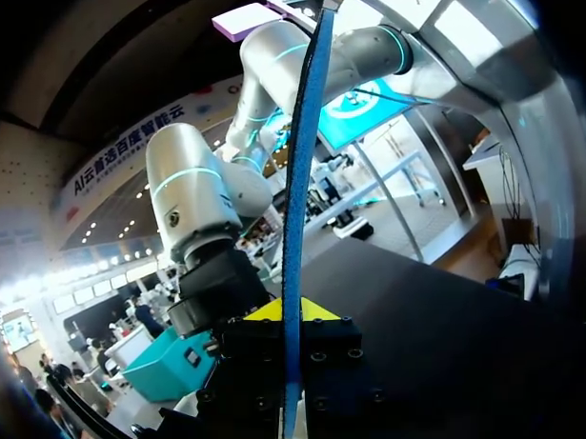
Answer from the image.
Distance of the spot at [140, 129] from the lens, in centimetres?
418.0 centimetres

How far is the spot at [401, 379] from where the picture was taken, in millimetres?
166 millimetres

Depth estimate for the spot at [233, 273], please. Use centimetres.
16.9 centimetres

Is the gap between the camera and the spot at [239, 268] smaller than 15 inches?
yes

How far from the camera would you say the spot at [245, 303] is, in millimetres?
157 millimetres

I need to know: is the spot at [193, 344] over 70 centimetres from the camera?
no

